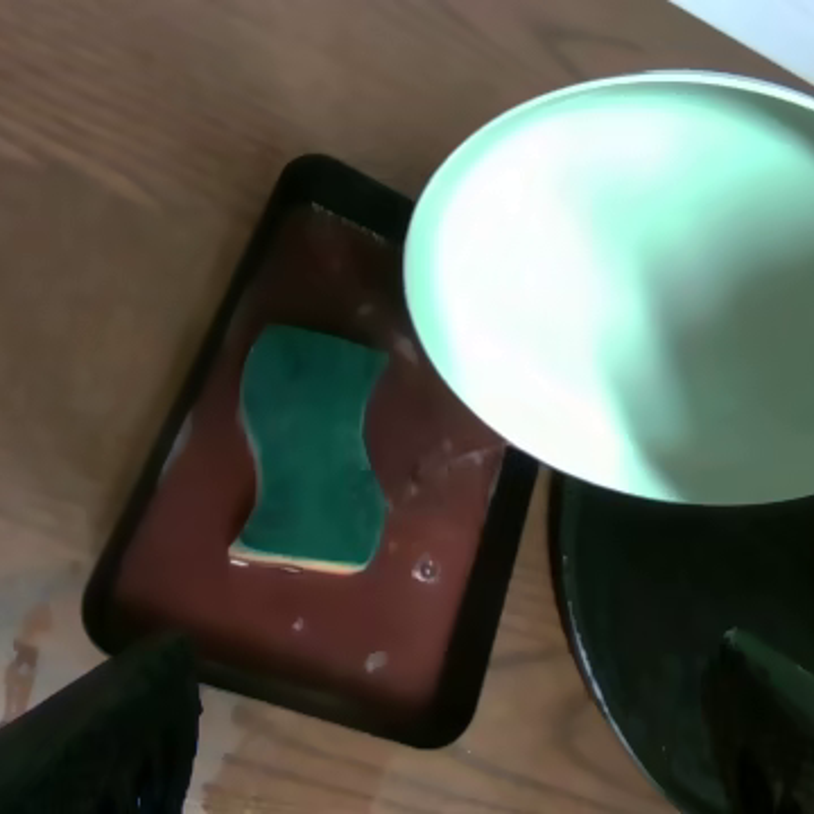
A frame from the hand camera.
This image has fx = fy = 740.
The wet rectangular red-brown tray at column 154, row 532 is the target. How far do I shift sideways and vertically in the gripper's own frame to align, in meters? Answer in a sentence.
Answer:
The alignment correction needed for the wet rectangular red-brown tray at column 154, row 532 in the end effector's frame is 0.143 meters to the left and 0.136 meters down.
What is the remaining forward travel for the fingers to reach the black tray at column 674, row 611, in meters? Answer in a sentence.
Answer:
The approach depth from the fingertips to the black tray at column 674, row 611 is about 0.288 meters.
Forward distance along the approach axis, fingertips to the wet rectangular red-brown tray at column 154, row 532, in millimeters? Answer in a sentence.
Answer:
Counting only the direction the gripper points, the wet rectangular red-brown tray at column 154, row 532 is ahead of the jaw tips by 219 millimeters.
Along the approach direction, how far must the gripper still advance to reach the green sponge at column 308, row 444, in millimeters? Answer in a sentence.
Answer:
Counting only the direction the gripper points, the green sponge at column 308, row 444 is ahead of the jaw tips by 250 millimeters.
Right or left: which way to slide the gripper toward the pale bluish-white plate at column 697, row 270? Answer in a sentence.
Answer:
In the photo, the pale bluish-white plate at column 697, row 270 is found to the right of the gripper.
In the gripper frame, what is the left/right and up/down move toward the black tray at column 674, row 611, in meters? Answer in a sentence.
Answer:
To center the black tray at column 674, row 611 on the tool axis, the gripper moves 0.139 meters to the right and 0.246 meters down.
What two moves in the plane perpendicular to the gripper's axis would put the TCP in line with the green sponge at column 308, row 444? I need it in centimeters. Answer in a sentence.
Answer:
In the gripper's own frame, pointing the fingers straight at the green sponge at column 308, row 444 calls for a shift of 7.2 centimeters to the left and 10.5 centimeters down.
